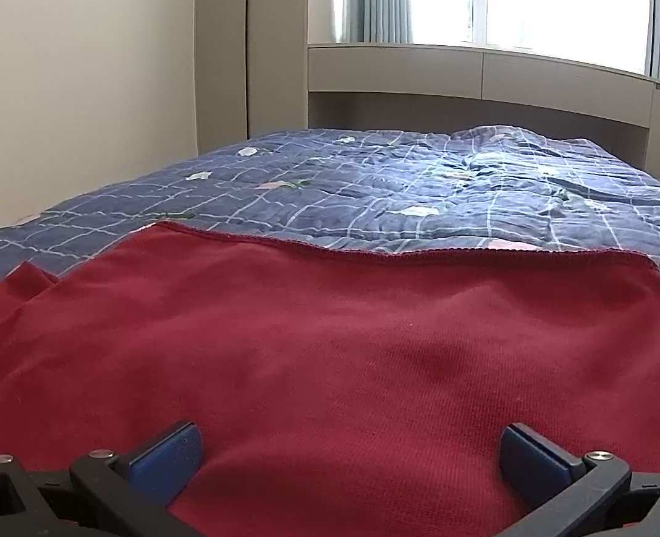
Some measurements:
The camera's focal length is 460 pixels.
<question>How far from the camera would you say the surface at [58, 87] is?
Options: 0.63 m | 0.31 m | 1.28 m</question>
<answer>1.28 m</answer>
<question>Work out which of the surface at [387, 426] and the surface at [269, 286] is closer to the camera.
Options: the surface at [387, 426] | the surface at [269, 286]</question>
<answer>the surface at [387, 426]</answer>
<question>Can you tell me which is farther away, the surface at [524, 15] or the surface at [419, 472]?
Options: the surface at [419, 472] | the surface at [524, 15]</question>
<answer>the surface at [524, 15]</answer>
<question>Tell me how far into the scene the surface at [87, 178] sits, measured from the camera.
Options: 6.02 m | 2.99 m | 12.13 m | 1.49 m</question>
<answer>1.49 m</answer>
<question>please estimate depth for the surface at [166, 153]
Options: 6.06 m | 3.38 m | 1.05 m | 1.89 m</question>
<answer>1.89 m</answer>
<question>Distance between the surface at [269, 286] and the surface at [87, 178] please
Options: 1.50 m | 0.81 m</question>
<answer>1.50 m</answer>
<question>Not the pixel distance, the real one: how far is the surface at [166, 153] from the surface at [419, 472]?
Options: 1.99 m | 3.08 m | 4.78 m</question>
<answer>1.99 m</answer>
